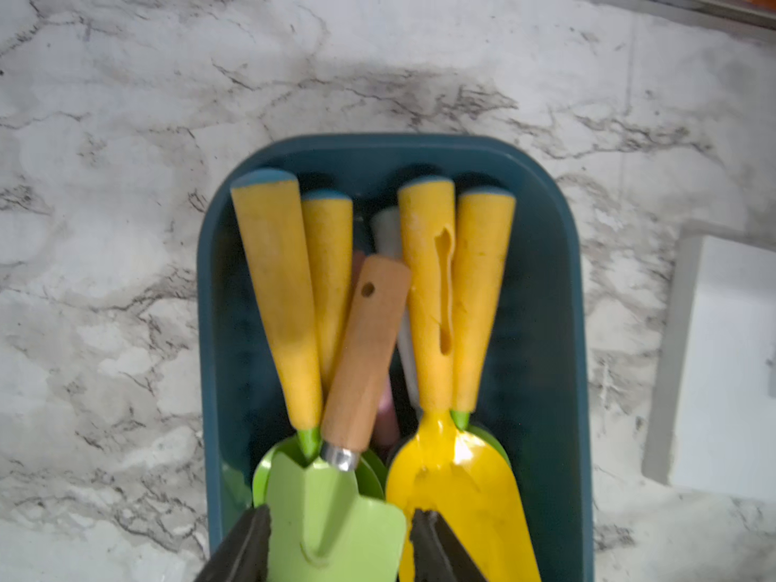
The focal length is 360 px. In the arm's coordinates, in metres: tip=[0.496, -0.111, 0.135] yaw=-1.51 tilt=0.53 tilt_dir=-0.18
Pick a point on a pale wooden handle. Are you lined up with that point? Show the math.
Pale wooden handle: at (385, 277)
Where the gripper would land: (320, 453)
Gap right in the picture: about 0.028 m
Gap up in the picture: about 0.072 m
Picture right, in the arm's axes = (cos(yaw), sin(yaw)) = (cos(-1.51), sin(-1.51)) = (0.061, -0.998)
Picture up, in the arm's axes = (-sin(yaw), cos(yaw)) = (0.998, 0.061)
Move = gap right * picture right + gap up * picture up = 0.028 * (0.061, -0.998) + 0.072 * (0.998, 0.061) = (0.074, -0.024) m
Target = tip + move = (0.496, -0.111) + (0.074, -0.024) = (0.570, -0.135) m
Length of the move = sqrt(0.074^2 + (-0.024)^2) = 0.078 m
Lined up (within 0.02 m)? 0.078 >= 0.02, so no
